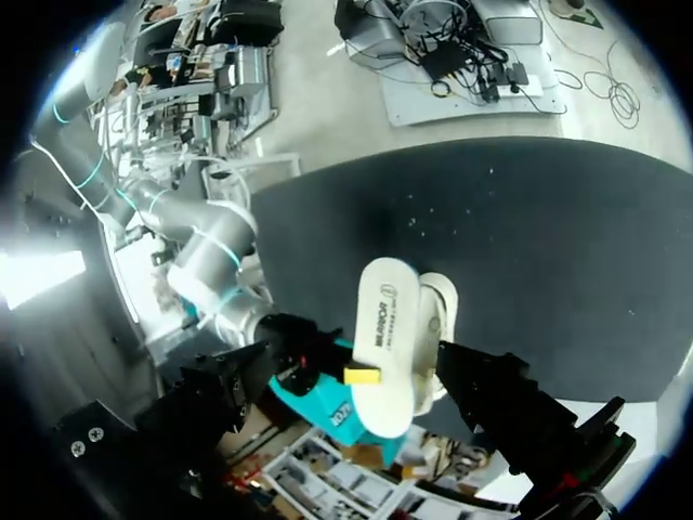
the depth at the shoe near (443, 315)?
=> About 0.306 metres
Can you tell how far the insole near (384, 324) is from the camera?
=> About 0.221 metres
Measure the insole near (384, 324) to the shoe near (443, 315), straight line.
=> About 0.130 metres
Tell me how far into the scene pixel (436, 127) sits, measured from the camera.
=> About 0.815 metres
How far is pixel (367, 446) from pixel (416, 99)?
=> About 2.325 metres
